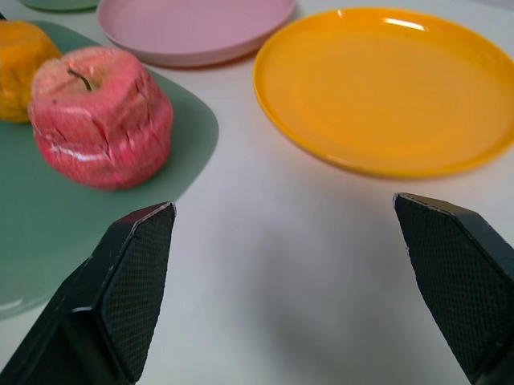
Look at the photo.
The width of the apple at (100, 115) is 7.4 centimetres.
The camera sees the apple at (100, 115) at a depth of 15.8 centimetres.
